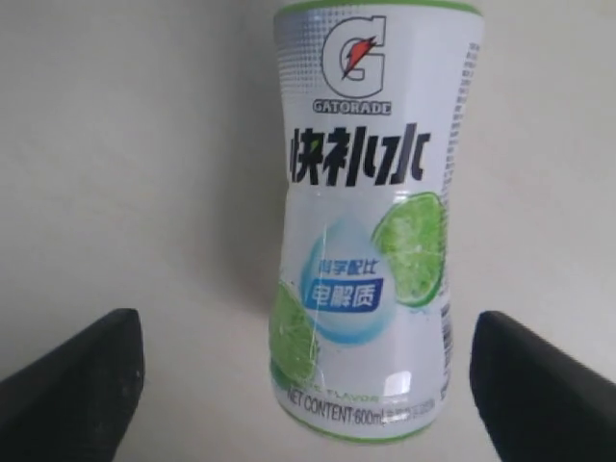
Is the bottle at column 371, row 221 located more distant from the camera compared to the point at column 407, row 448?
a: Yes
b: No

b

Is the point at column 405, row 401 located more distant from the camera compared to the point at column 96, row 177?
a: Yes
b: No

b

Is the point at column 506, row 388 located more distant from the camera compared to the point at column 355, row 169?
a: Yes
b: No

b

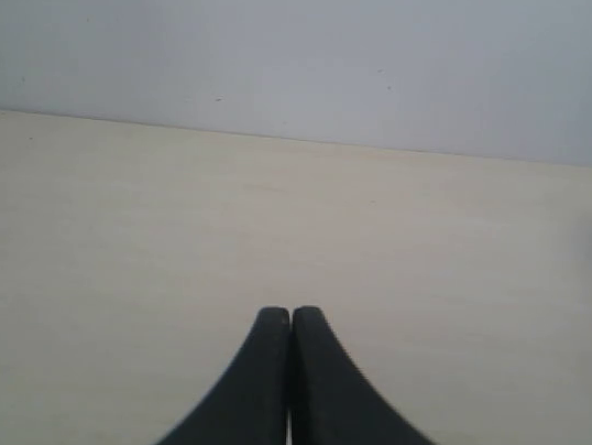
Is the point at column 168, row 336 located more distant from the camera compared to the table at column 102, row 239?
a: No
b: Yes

a

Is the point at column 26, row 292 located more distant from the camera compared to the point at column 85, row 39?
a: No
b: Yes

a

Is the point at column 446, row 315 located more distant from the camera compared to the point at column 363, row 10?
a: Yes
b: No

b

